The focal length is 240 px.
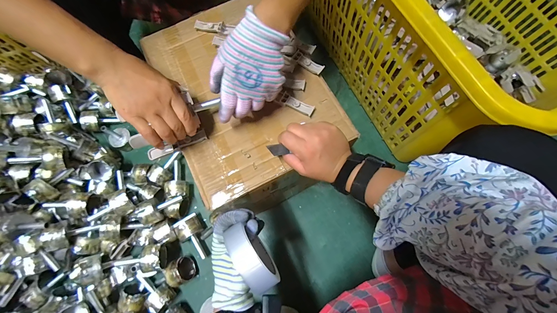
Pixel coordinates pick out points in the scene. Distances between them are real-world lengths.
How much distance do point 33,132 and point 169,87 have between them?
0.597 metres

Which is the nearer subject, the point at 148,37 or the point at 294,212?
the point at 148,37

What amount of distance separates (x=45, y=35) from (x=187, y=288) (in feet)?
1.968

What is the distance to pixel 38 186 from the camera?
578mm

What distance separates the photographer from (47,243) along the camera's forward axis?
53.2 centimetres

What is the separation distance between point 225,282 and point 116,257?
42.8 centimetres

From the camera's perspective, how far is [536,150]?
27.8 cm

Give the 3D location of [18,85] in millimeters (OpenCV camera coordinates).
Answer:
(-733, -200, 677)

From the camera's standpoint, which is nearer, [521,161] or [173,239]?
[521,161]

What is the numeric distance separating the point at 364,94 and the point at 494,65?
361 millimetres

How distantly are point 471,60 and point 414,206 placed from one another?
23.1 centimetres

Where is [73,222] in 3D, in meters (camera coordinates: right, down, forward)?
(-0.513, 0.165, 0.599)

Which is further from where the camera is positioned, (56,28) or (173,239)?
(173,239)

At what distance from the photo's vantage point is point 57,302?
0.561m

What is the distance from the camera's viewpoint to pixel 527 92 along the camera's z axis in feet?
2.269

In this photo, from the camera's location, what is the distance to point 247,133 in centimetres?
41.4

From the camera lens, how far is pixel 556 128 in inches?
11.72

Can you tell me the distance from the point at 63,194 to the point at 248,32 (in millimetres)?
690

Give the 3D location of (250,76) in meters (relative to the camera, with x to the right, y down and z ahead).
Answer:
(-0.037, -0.103, 0.310)

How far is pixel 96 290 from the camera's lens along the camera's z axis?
1.869ft

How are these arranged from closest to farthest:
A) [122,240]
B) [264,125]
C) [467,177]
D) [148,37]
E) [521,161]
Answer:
[467,177], [521,161], [264,125], [148,37], [122,240]

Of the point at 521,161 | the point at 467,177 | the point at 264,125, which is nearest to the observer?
the point at 467,177

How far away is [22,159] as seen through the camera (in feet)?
1.963
